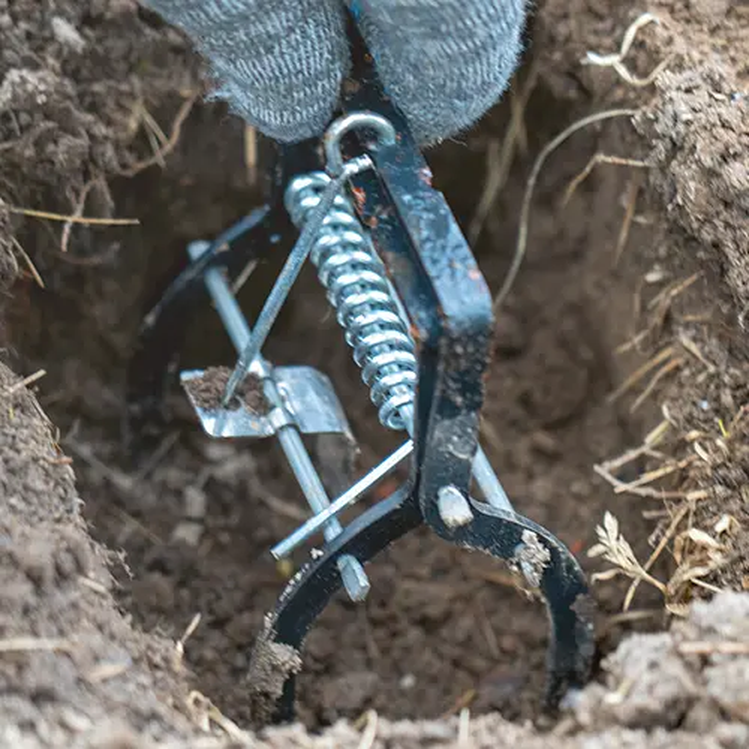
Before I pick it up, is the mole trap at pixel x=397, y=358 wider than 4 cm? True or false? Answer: True
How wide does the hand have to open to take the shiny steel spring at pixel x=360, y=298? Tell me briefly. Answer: Maybe 1.2 cm.
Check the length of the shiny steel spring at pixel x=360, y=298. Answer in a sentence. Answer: That's around 5.5 cm.
